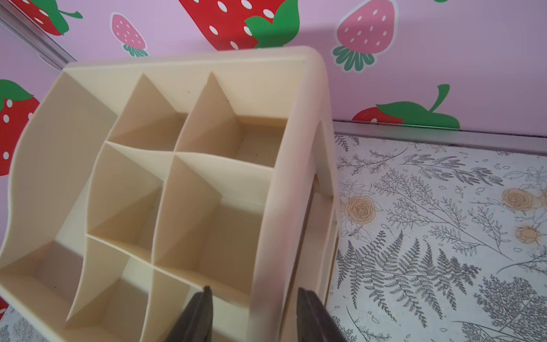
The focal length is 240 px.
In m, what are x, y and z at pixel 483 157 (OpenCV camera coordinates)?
(0.276, -0.017, 0.342)

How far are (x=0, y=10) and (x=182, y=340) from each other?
70.1 centimetres

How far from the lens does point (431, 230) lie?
321mm

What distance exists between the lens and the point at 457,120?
0.368 meters

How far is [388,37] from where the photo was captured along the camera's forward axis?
0.294 meters

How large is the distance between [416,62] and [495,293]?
0.261 metres

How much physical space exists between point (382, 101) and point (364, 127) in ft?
0.161

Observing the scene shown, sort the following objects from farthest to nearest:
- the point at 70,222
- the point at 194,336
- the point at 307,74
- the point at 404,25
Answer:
1. the point at 404,25
2. the point at 70,222
3. the point at 307,74
4. the point at 194,336

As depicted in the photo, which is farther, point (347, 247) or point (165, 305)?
point (347, 247)

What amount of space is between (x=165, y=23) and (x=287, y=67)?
348mm

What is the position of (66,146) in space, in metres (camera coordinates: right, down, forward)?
(-0.178, -0.020, 0.187)

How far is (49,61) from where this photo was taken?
50.1cm

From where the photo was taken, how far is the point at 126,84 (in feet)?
0.589

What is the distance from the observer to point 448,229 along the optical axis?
31.8 cm

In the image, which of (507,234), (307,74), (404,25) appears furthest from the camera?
(507,234)

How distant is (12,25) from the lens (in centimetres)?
43.3

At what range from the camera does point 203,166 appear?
5.22 inches

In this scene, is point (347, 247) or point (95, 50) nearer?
point (347, 247)

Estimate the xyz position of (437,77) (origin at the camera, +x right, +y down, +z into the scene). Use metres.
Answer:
(0.205, -0.110, 0.320)

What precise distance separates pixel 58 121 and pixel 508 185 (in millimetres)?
492

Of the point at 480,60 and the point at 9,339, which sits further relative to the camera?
the point at 9,339

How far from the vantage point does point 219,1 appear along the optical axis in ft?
1.026

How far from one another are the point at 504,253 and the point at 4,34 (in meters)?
0.892
